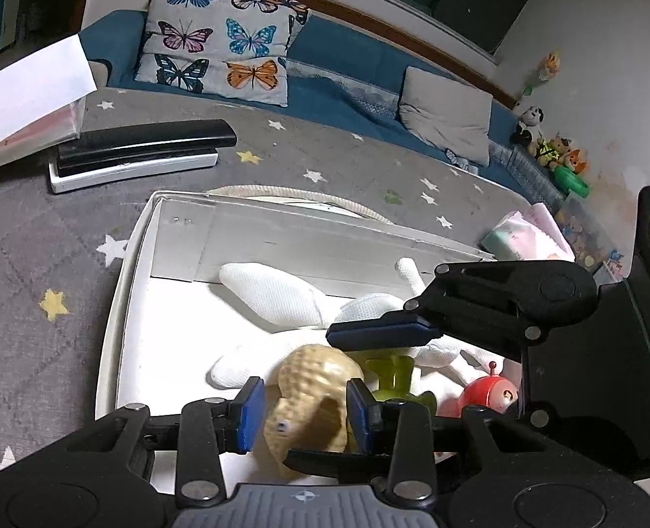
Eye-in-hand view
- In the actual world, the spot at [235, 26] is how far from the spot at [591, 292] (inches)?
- The distance is about 59.9in.
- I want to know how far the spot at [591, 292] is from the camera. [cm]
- Approximately 13.4cm.
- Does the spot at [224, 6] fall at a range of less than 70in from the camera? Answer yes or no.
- Yes
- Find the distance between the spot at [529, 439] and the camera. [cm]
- Estimated at 7.3cm.
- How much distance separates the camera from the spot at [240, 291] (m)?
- Maybe 0.224m.
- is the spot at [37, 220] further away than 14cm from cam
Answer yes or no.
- Yes
